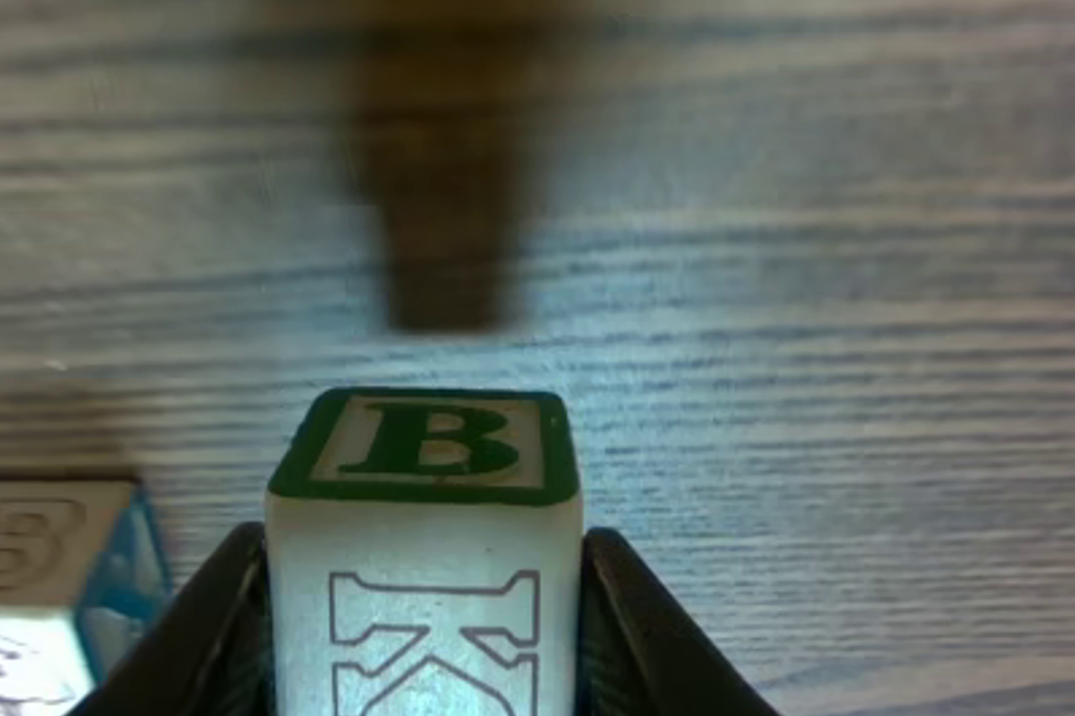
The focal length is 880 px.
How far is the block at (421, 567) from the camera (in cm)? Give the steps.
Real size ~ 2.9 cm
Opposite edges: (271, 567), (579, 567)
Apparent size = 579 - 271 = 308 px
Distance from the camera = focal length * real size / apparent size = 880 * 2.9 / 308 = 8.3 cm
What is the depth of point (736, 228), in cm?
12.2
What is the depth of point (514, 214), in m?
0.123
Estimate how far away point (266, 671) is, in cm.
8.4
